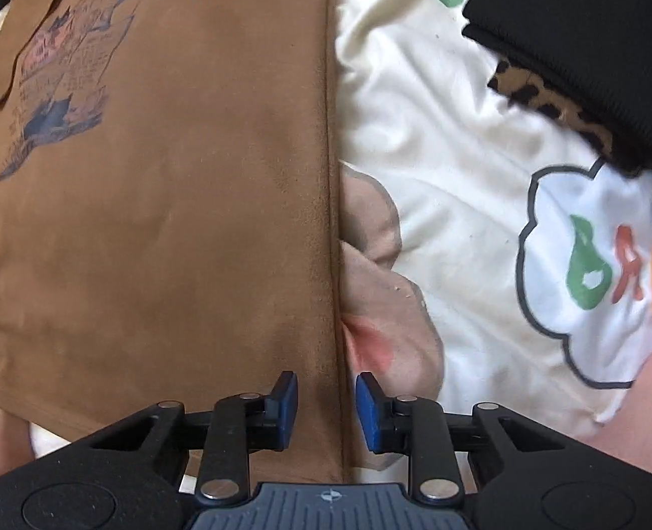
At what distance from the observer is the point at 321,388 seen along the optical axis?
6.61 inches

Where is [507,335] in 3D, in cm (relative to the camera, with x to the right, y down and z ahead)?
(8.0, 3.0, 14.9)

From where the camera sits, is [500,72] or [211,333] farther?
[211,333]

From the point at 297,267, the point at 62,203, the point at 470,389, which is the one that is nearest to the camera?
the point at 470,389

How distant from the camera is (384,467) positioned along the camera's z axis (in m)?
0.16

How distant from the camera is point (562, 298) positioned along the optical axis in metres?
0.14

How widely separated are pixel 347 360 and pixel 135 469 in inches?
4.82

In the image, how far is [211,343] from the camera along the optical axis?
191 mm

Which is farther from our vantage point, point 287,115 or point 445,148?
point 287,115

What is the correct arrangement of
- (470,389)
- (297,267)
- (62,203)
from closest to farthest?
(470,389) → (297,267) → (62,203)

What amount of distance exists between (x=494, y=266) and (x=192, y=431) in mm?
134

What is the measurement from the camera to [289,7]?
0.20 metres

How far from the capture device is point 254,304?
18.7 cm

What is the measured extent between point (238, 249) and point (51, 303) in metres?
0.19

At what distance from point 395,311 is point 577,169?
11.0 centimetres

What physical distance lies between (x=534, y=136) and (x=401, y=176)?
68 millimetres

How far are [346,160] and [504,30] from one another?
0.10m

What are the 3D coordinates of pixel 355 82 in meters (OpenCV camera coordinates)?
(0.015, -0.096, 0.179)

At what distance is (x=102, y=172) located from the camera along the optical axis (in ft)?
0.79

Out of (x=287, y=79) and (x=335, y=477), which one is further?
(x=287, y=79)

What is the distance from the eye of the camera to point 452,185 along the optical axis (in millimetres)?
162

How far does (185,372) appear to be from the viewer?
19.3cm

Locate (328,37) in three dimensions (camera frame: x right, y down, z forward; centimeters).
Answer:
(0.0, -13.2, 18.9)
